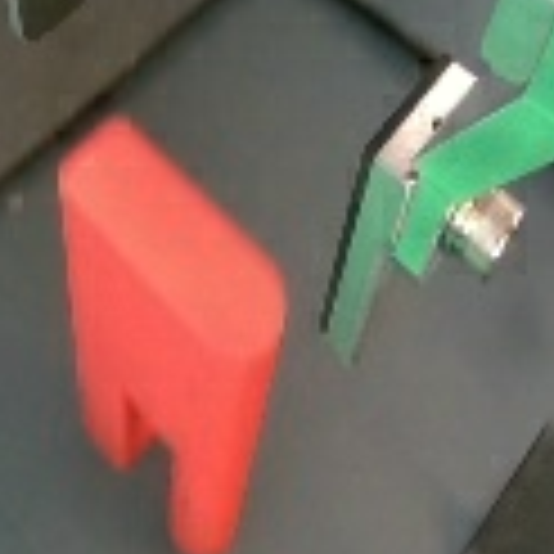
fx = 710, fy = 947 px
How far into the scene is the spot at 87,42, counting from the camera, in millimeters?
307

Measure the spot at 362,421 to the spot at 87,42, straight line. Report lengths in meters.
0.170

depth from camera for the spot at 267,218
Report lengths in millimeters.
305

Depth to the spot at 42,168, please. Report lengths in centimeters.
29.8

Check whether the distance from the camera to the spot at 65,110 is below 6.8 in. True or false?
False

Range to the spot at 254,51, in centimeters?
35.1

